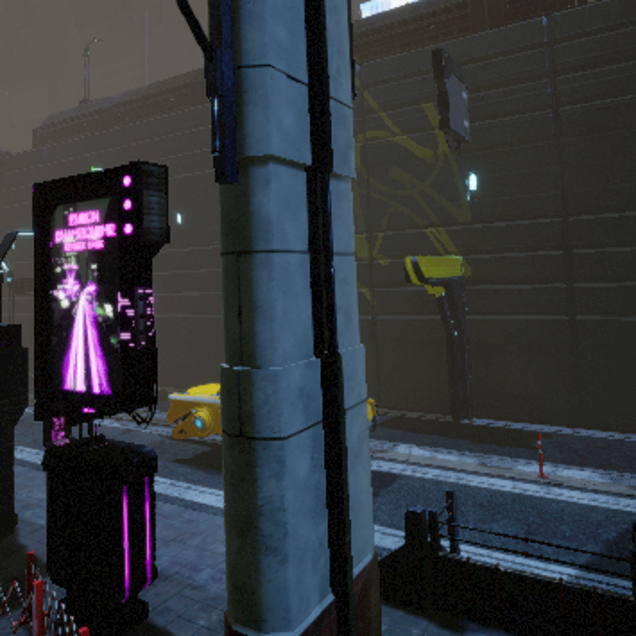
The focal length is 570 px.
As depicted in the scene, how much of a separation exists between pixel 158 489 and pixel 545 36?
1619cm

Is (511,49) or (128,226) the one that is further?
(511,49)

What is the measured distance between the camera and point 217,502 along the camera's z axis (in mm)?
12196

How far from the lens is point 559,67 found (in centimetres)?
1652

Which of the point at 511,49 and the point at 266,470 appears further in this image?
the point at 511,49

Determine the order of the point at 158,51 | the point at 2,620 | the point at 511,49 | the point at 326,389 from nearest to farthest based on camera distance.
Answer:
the point at 326,389 → the point at 2,620 → the point at 511,49 → the point at 158,51

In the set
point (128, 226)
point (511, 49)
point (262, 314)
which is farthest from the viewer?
point (511, 49)

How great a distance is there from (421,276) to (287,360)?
33.4 feet

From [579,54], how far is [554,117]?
1827mm

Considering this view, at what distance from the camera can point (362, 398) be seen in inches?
281

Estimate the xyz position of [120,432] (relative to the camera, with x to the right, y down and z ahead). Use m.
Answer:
(-6.09, 3.37, 17.63)

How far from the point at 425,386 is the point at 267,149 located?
1522cm

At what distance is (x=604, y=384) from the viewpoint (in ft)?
56.5

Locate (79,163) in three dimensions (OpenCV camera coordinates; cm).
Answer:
(-1190, -772, 2665)

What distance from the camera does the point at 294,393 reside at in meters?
5.76

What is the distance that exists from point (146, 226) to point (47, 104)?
5244cm

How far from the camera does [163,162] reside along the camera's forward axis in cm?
2400

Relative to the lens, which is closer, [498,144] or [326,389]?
[326,389]

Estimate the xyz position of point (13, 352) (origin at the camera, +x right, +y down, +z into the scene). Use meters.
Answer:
(-5.51, 0.57, 9.99)

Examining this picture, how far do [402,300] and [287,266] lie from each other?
14079 millimetres

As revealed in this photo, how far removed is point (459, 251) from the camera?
18.5m

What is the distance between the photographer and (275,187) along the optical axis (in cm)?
551

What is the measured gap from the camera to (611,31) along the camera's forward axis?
16015mm
